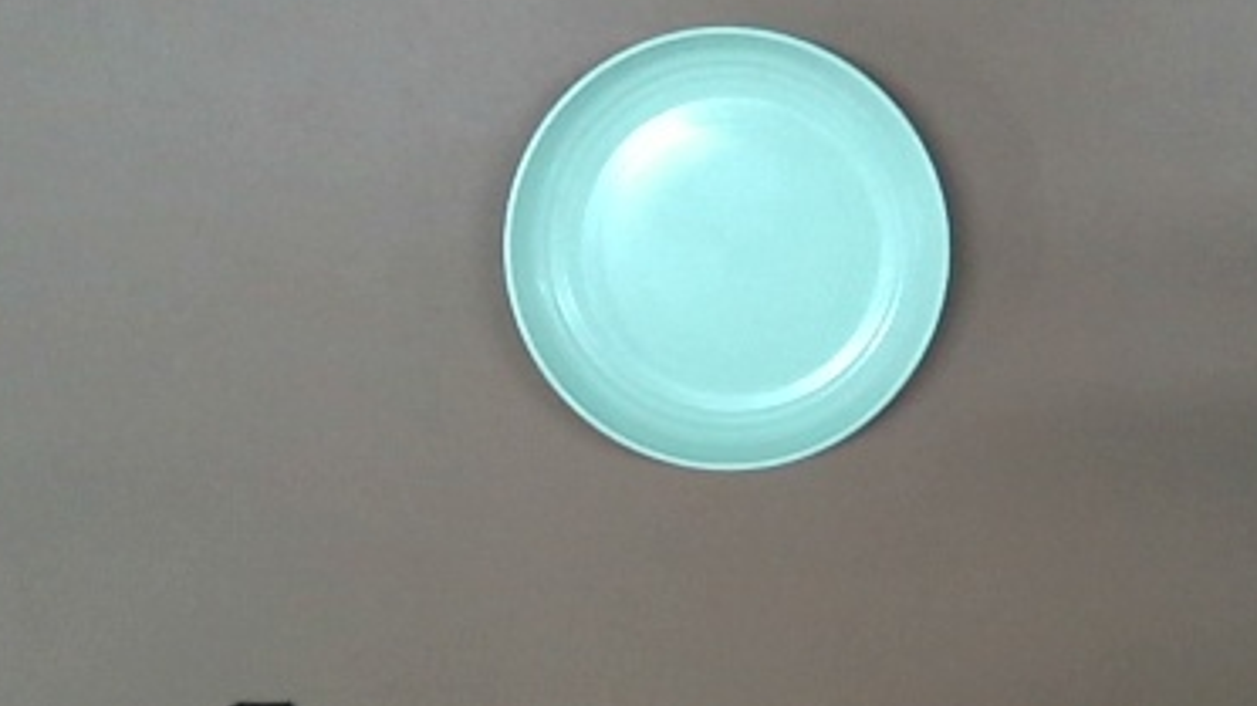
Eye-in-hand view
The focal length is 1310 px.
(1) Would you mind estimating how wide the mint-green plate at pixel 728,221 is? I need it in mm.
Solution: 200 millimeters or so.
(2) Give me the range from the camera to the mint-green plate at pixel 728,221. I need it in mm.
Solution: Maybe 606 millimeters.
